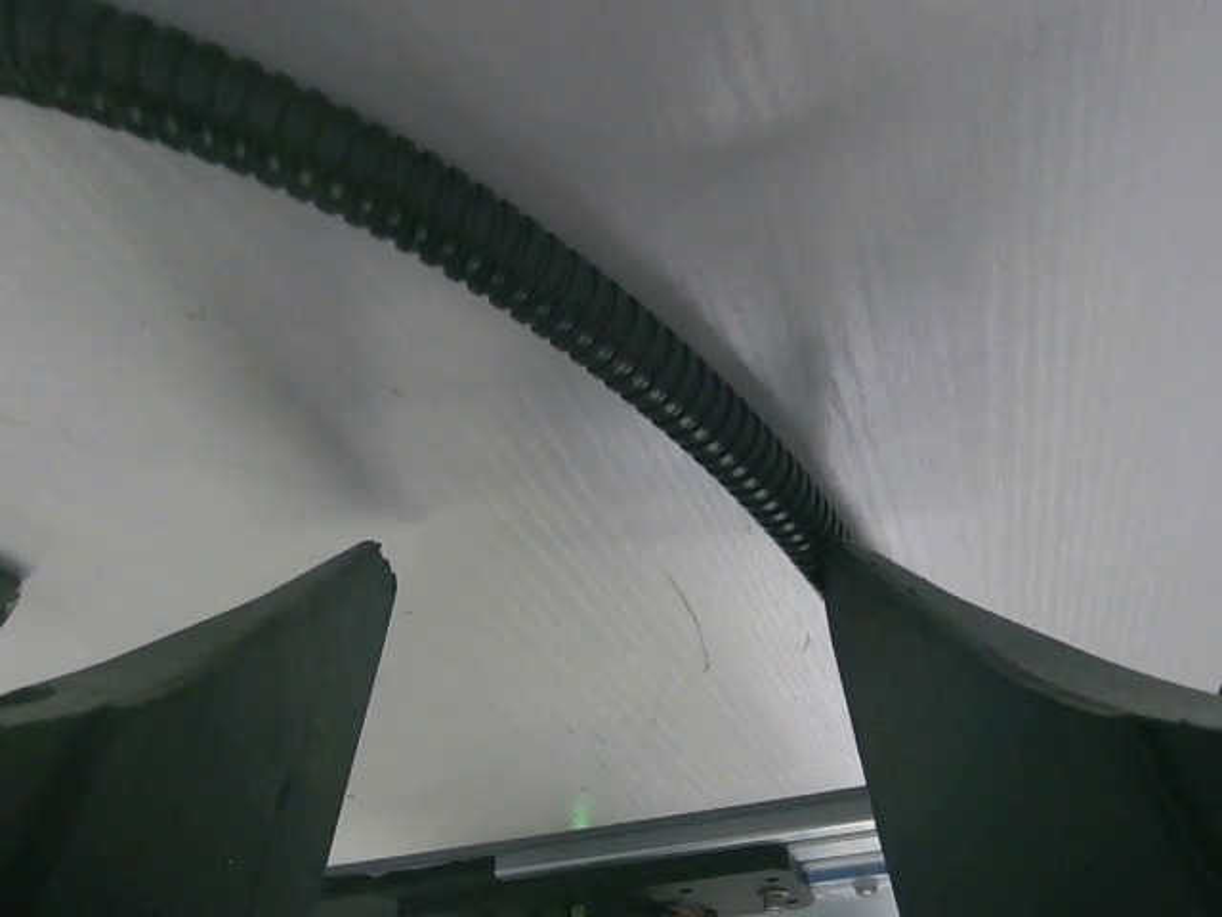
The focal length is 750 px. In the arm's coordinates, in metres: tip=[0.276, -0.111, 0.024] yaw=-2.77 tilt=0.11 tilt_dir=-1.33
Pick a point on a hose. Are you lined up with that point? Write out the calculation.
Hose: at (96, 62)
Spot straight below the gripper: (606, 515)
Offset right in the image: about -0.059 m
Offset up in the image: about 0.090 m
Image right, in the arm's axes = (cos(yaw), sin(yaw)) = (cos(-2.77), sin(-2.77)) = (-0.932, -0.363)
Image up, in the arm's axes = (-sin(yaw), cos(yaw)) = (0.363, -0.932)
Move = offset right * image right + offset up * image up = -0.059 * (-0.932, -0.363) + 0.090 * (0.363, -0.932) = (0.088, -0.062) m
Target = tip + move = (0.276, -0.111) + (0.088, -0.062) = (0.364, -0.173) m
Distance to move = sqrt(0.088^2 + (-0.062)^2) = 0.108 m
Lined up (within 0.02 m)? 0.108 >= 0.02, so no
